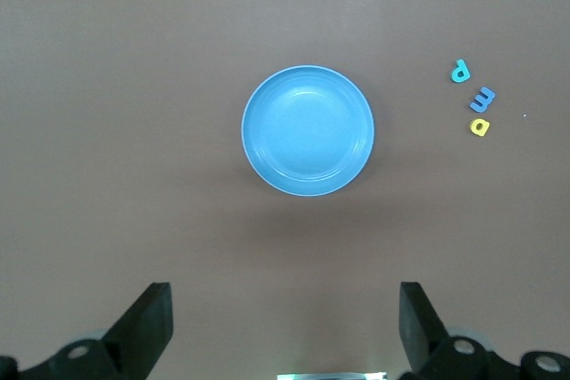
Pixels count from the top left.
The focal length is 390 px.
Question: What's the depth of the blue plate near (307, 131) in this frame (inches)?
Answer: about 23.6 in

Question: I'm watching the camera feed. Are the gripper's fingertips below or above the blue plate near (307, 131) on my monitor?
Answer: below

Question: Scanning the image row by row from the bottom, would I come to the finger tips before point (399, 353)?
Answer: no

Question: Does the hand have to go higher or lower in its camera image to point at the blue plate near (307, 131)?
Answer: up

